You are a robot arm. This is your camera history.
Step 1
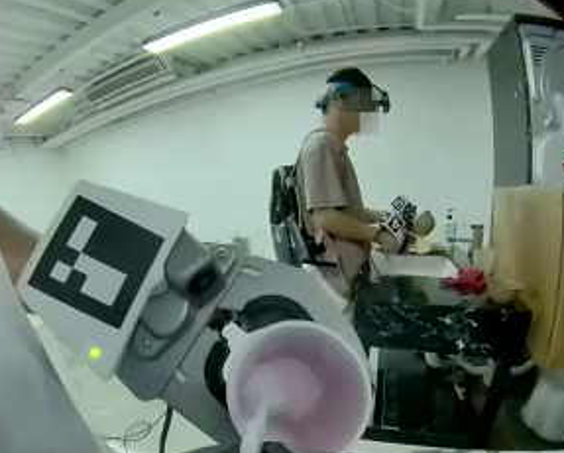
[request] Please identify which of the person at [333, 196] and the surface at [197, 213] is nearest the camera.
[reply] person at [333, 196]
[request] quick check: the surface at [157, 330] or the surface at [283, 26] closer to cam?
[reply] surface at [157, 330]
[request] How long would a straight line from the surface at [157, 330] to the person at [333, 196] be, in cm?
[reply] 105.2
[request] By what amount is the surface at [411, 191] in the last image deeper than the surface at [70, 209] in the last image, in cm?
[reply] 274.5
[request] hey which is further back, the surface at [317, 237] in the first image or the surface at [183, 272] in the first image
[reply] surface at [317, 237] in the first image
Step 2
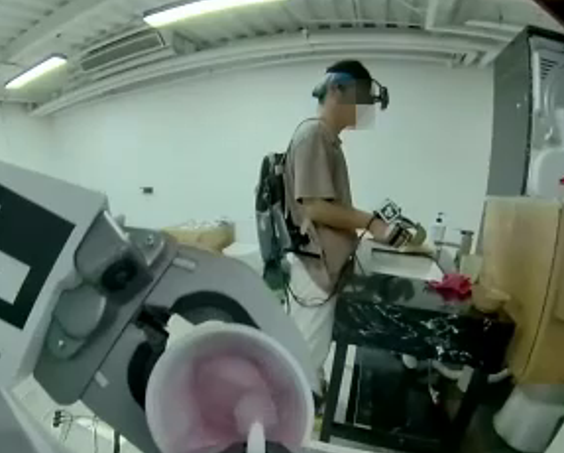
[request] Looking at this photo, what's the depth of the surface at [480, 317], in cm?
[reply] 68.7
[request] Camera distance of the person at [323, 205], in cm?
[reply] 111.5
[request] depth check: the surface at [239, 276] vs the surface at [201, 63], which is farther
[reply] surface at [201, 63]
